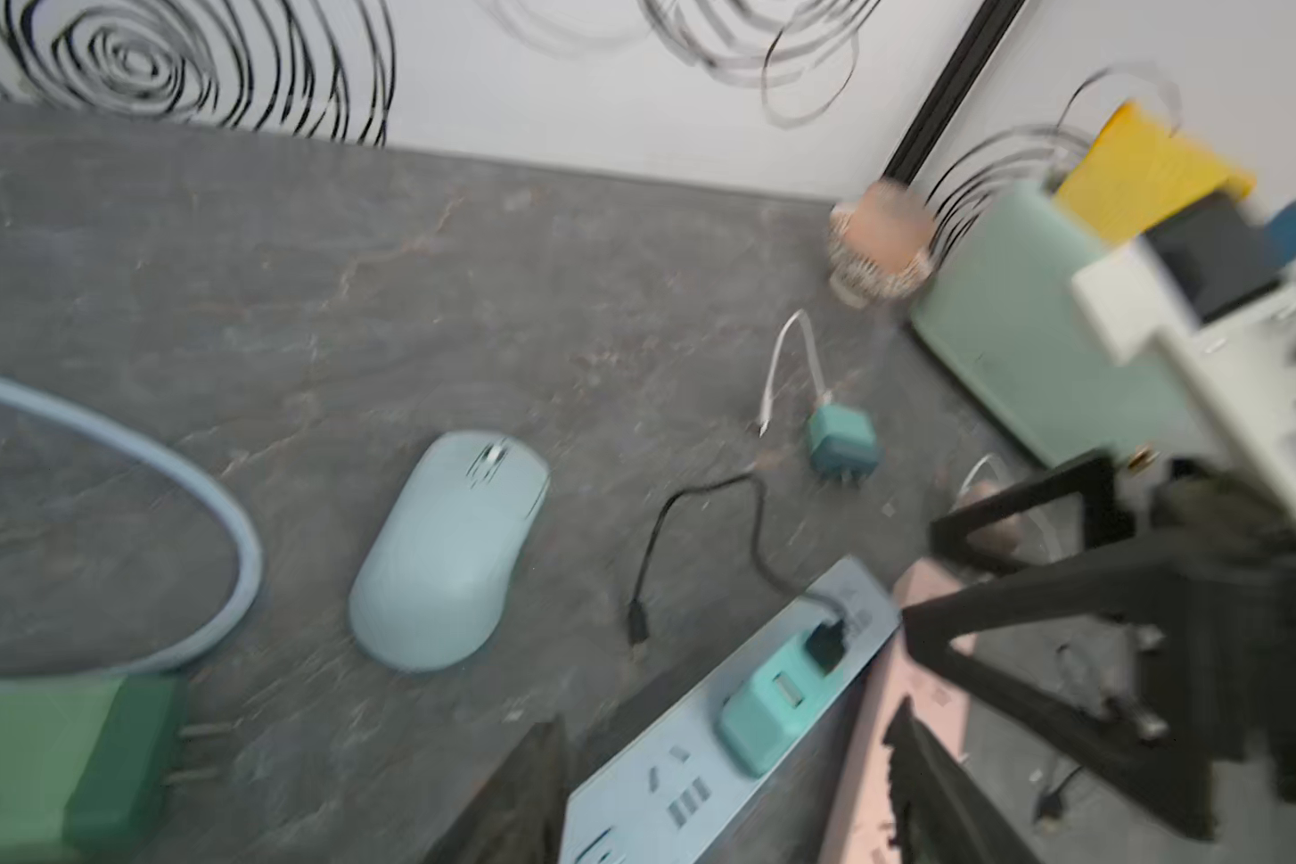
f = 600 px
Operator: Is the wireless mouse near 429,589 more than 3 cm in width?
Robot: Yes
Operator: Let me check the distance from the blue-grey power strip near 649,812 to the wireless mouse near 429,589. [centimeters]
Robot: 11.6 cm
